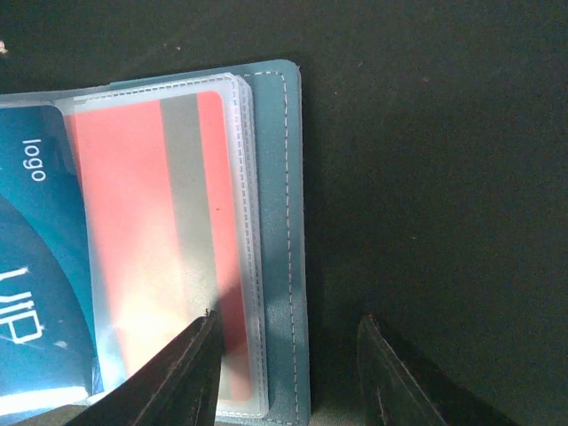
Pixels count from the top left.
How far off is point x=321, y=131 from whoever took this picture?
Answer:
10 cm.
Is point x=154, y=371 or point x=230, y=83 the nearer one?
Answer:
Point x=154, y=371.
Say how far point x=443, y=73 is from point x=204, y=147.
Answer:
6 cm.
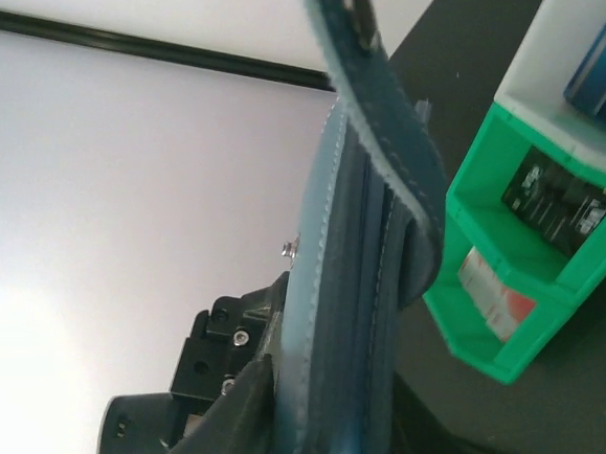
How far off is point x=218, y=112 from whoever took this picture?
Answer:
87 cm.
Is point x=453, y=408 or point x=127, y=225 the nearer one?
Answer:
Point x=453, y=408.
Say how far point x=277, y=29 is from point x=218, y=112.
Answer:
21 cm.
